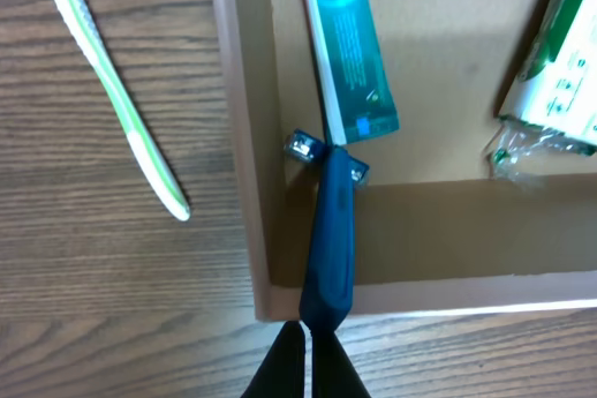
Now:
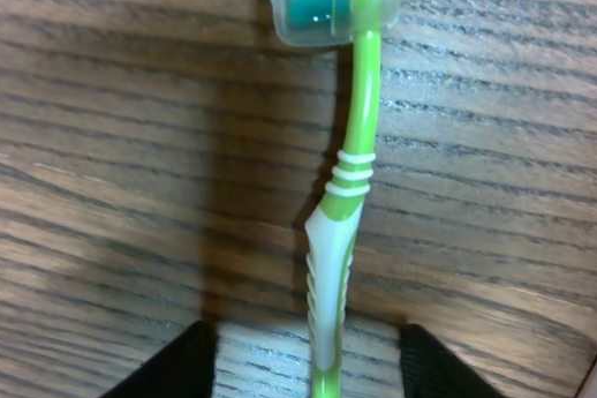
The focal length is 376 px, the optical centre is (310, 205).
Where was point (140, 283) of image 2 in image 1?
[2, 63]
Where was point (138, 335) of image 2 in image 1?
[18, 96]
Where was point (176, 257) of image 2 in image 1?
[11, 41]
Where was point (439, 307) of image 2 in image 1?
[157, 17]
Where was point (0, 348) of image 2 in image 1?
out of view
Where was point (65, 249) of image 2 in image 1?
out of view
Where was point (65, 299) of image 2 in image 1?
out of view
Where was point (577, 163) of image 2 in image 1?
out of view
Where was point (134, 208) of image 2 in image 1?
out of view
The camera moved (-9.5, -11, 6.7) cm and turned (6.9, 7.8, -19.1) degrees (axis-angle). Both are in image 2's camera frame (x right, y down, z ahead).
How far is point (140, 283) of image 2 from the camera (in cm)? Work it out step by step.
In image 1: (2, 63)
Lens distortion: small
With the camera's turn undone = (2, 63) rotated by (-6.9, -7.8, 19.1) degrees = (-8, -7)
Shift in y = -7 - 283 = -290 px
Pixels from centre = -7 - 205 = -212 px
Depth = (focal length * move down - pixels from centre * move ahead) / shift = (376 * (-11) - (-212) * 6.7) / (-290) = (-4136 - (-1420.4)) / (-290) = -2715.6 / (-290) = 9.4 cm
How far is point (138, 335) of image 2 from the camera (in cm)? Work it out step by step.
In image 1: (18, 96)
Lens distortion: small
With the camera's turn undone = (18, 96) rotated by (-6.9, -7.8, 19.1) degrees = (-6, 30)
Shift in y = 30 - 335 = -305 px
Pixels from centre = 30 - 205 = -175 px
Depth = (focal length * move down - pixels from centre * move ahead) / shift = (376 * (-11) - (-175) * 6.7) / (-305) = (-4136 - (-1172.5)) / (-305) = -2963.5 / (-305) = 9.7 cm
